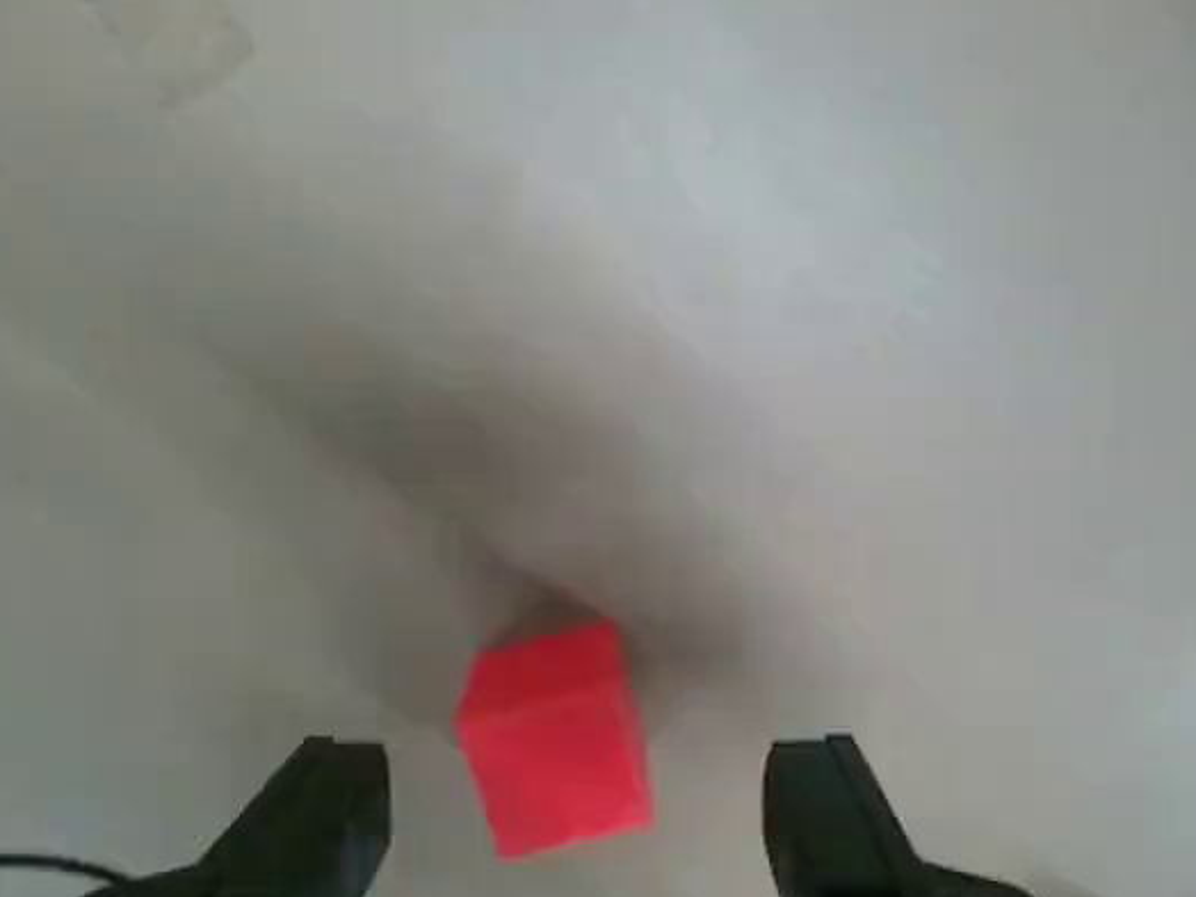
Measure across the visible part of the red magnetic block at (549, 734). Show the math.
True size ≈ 4.5 cm
Endpoints: (527, 641), (576, 841)
Size in the image = √((576 - 527)² + (841 - 641)²) = 206 px
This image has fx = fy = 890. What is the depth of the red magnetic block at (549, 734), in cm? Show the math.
Distance from the camera = focal length · true size / size in the image = 890 · 4.5 / 206 = 19.4 cm
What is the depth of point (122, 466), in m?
0.20
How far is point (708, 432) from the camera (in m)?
0.20
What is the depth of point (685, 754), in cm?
22.2
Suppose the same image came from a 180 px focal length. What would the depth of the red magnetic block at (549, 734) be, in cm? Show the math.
Distance from the camera = focal length · true size / size in the image = 180 · 4.5 / 206 = 3.9 cm
